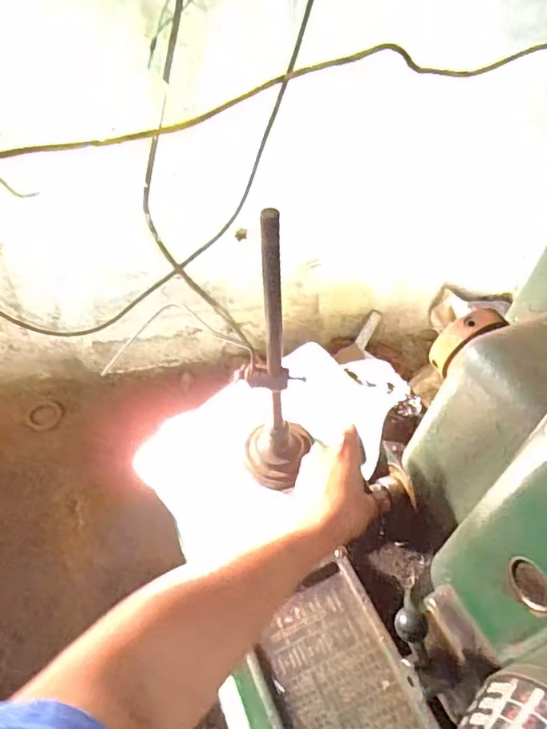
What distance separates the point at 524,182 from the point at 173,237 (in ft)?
3.449

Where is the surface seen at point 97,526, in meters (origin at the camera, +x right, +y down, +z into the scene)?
(-0.486, 0.448, 1.520)

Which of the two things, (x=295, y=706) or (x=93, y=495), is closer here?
(x=295, y=706)

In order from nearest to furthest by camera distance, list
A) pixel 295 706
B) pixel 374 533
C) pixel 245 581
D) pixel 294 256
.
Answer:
pixel 245 581, pixel 295 706, pixel 374 533, pixel 294 256

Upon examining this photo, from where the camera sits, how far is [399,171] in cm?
169.8

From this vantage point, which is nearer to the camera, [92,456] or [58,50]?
[58,50]

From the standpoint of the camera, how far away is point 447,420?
0.521 meters

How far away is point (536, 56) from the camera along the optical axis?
1.364 meters

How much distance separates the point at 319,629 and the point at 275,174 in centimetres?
133.9

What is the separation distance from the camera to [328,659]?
521mm

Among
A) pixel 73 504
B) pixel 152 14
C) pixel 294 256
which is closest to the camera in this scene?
pixel 152 14

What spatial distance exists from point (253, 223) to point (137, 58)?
57.6 centimetres

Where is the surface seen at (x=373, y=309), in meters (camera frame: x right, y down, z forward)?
(0.348, -0.192, 1.920)

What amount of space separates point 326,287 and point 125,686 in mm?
1643

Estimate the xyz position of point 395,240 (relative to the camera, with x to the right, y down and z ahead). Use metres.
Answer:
(0.405, -0.413, 1.835)

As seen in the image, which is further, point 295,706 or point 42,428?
point 42,428

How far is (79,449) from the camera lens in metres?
1.659

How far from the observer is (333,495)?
0.516 meters

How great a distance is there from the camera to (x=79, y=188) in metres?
1.259

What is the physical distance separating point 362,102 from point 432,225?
0.465m

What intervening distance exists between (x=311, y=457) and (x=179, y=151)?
39.88 inches

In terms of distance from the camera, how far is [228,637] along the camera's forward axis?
0.376 metres

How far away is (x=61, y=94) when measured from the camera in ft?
3.871
